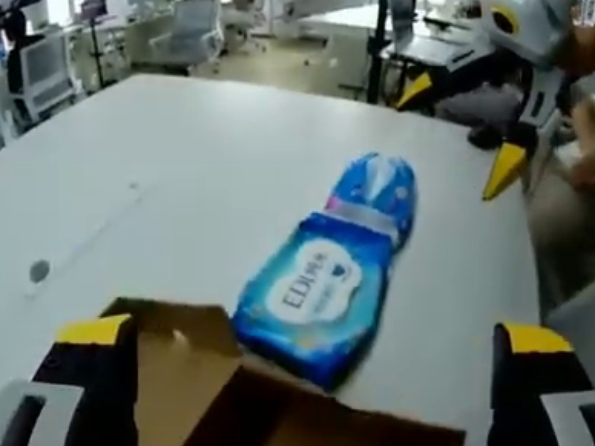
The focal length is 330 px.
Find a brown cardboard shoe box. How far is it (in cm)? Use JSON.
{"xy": [239, 434], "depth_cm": 18.3}
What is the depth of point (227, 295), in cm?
32.5
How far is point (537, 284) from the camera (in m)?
0.329
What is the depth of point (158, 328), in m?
0.244
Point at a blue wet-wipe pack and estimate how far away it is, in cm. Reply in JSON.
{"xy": [307, 314], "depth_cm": 27.1}
